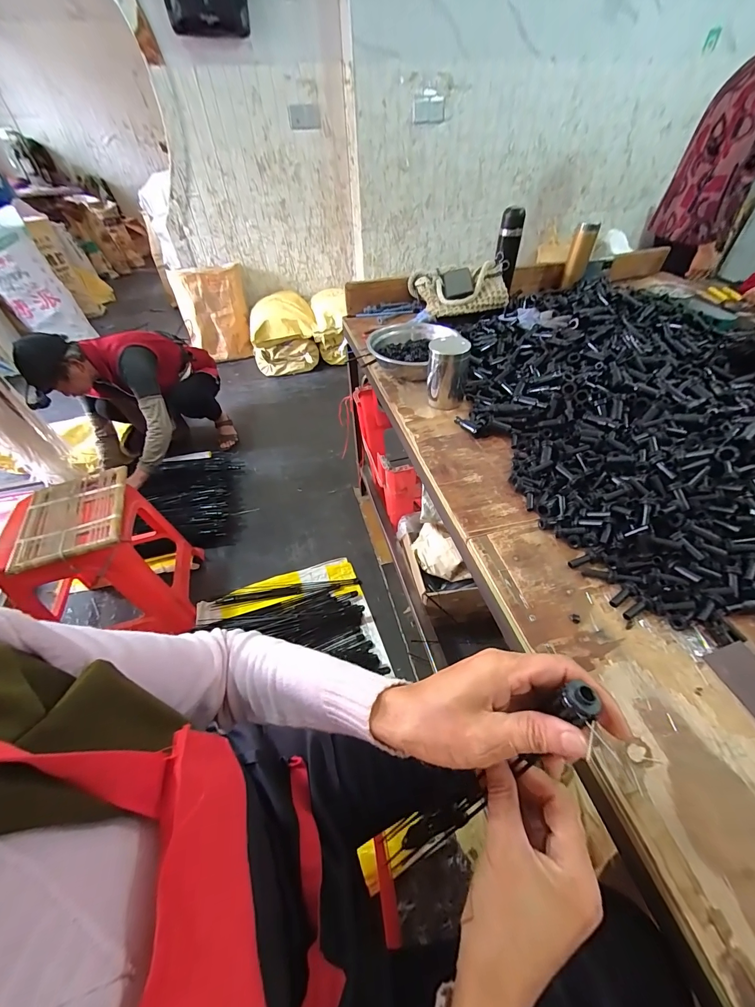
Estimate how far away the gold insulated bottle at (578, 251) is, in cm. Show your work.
Edges: (589, 223), (567, 289)
Real size: about 21.9 cm
Size in the image = sqrt((589 - 567)^2 + (289 - 223)^2) = 70 px
Focal length: about 360 px
Distance = focal length * real size / size in the image = 360 * 21.9 / 70 = 112.6 cm
